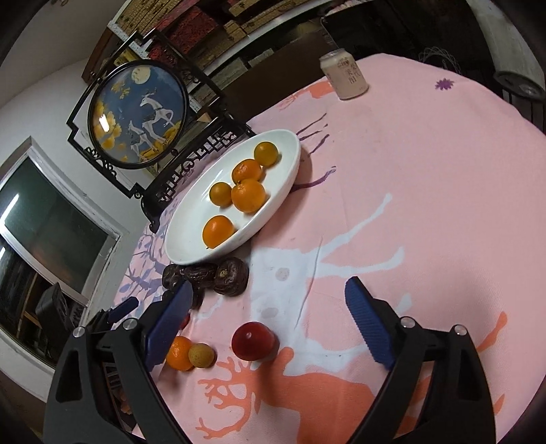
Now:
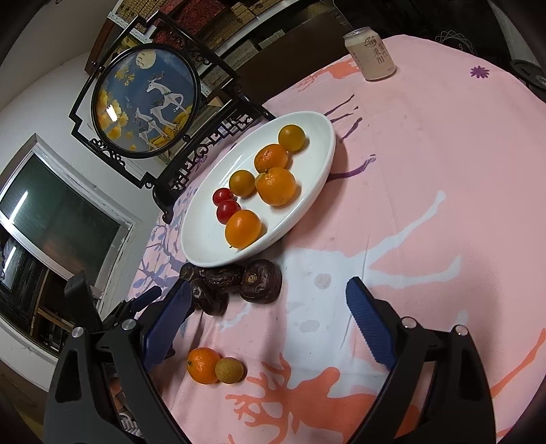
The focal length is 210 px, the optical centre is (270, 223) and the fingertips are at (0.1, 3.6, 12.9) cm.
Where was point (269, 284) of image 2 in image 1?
[237, 277]
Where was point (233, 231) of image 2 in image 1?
[209, 234]
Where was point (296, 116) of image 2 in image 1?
[271, 134]
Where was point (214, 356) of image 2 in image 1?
[189, 343]
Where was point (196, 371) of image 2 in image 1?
[172, 357]
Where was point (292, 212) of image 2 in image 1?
[257, 215]
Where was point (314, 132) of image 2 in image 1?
[284, 148]
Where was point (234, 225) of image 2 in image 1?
[210, 229]
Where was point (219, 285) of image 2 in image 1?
[195, 279]
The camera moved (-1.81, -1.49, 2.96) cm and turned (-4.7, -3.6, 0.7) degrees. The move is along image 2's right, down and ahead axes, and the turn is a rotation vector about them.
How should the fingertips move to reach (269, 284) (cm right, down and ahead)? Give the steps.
In image 1: (237, 277)
Lens distortion: small
With the camera's turn undone = (237, 277) rotated by (4.7, 3.6, -0.7) degrees = (251, 259)
Parallax in y = 259 − 284 = -25 px
Pixels from centre = 259 − 223 = 36 px
Depth = (focal length × move down − pixels from centre × move ahead) ÷ parallax = (210 × (-1.49) − 36 × 2.96) ÷ (-25) = (-312.9 − 106.56) ÷ (-25) = -419.46 ÷ (-25) = 16.8 cm
Right of the camera = (x − centre x) × depth ÷ focal length = (269 − 270) × 16.8 ÷ 210 = -0.1 cm
Down from the camera = (y − centre y) × depth ÷ focal length = (284 − 223) × 16.8 ÷ 210 = 4.9 cm
From the fingertips = (right, down, depth) − fingertips = (-0.1, 4.9, 16.8) − (0.1, 3.6, 12.9) = (-0.2, 1.3, 3.9) cm
Between the fingers? no
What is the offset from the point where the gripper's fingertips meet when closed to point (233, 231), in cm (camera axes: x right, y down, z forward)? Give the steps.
In image 1: (209, 234)
Lens distortion: small
With the camera's turn undone = (209, 234) rotated by (4.7, 3.6, -0.7) degrees = (223, 217)
Parallax in y = 217 − 231 = -14 px
Pixels from centre = 217 − 223 = -6 px
Depth = (focal length × move down − pixels from centre × move ahead) ÷ parallax = (210 × (-1.49) − (-6) × 2.96) ÷ (-14) = (-312.9 − (-17.76)) ÷ (-14) = -295.14 ÷ (-14) = 21.1 cm
Right of the camera = (x − centre x) × depth ÷ focal length = (233 − 270) × 21.1 ÷ 210 = -3.7 cm
Down from the camera = (y − centre y) × depth ÷ focal length = (231 − 223) × 21.1 ÷ 210 = 0.8 cm
From the fingertips = (right, down, depth) − fingertips = (-3.7, 0.8, 21.1) − (0.1, 3.6, 12.9) = (-3.8, -2.8, 8.2) cm
Between the fingers? no
